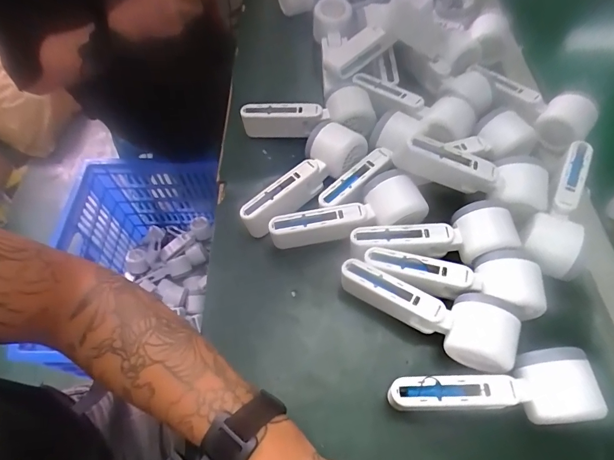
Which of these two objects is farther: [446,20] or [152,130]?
[152,130]

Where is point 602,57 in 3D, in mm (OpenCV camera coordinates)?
(1201, -702, 1572)

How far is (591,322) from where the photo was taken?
14.59 inches

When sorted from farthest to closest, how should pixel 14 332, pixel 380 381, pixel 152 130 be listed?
pixel 152 130 → pixel 380 381 → pixel 14 332

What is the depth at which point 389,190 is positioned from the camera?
15.99 inches

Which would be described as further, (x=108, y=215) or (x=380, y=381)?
(x=108, y=215)

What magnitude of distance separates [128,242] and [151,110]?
1.137 ft

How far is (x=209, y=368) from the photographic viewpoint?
11.96 inches

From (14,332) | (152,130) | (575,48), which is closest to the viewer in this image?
(14,332)

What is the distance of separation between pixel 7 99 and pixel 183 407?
1333 mm

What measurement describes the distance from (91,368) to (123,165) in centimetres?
64.1

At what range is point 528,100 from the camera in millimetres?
478

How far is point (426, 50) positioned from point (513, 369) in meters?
0.40

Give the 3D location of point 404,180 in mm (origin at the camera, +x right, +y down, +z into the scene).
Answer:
(101, -51, 402)

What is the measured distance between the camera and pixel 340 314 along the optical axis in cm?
39.2

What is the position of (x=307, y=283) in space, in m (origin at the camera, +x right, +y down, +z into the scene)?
(0.000, 0.056, 0.407)

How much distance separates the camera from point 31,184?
4.138ft

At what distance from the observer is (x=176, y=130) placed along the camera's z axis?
103.1cm

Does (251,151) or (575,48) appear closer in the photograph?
(251,151)

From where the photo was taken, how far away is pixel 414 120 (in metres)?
0.46

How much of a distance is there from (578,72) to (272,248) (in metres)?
1.81

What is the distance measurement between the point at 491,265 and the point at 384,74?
0.29 m

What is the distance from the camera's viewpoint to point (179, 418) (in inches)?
11.27
